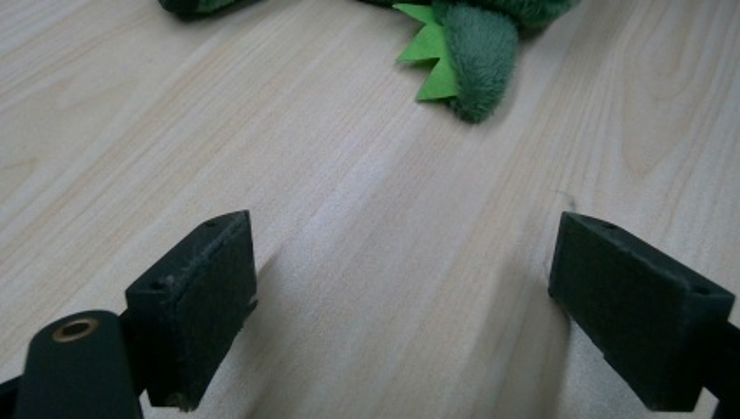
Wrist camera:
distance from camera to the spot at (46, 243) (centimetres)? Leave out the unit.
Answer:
11.0
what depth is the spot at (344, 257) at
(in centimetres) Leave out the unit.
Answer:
10.8
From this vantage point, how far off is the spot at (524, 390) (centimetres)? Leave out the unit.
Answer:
9.2
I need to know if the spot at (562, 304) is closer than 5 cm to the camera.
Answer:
no
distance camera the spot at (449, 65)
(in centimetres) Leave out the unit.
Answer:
12.9
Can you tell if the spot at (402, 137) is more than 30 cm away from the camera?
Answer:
no
